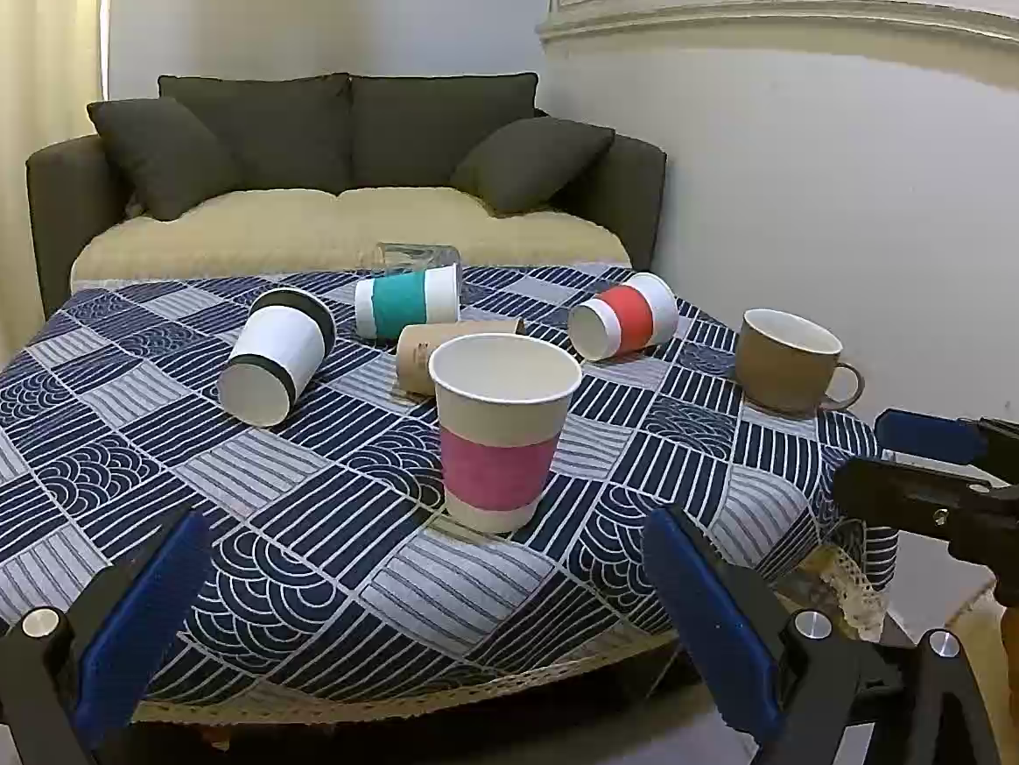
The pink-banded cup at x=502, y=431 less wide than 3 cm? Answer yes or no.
No

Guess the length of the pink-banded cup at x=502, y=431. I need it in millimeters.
Around 107 mm long.

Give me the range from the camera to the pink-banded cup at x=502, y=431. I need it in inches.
Approximately 9.6 in.

